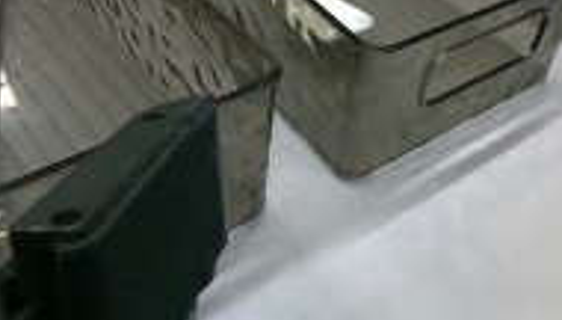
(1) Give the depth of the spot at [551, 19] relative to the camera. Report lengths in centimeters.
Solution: 29.8 cm
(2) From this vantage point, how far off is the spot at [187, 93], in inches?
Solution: 11.8 in
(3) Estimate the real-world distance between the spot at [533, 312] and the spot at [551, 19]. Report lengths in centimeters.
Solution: 14.4 cm
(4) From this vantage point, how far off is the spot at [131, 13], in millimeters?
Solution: 314 mm
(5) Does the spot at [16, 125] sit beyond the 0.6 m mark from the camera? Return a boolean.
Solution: False
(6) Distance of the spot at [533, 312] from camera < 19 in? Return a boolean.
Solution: True
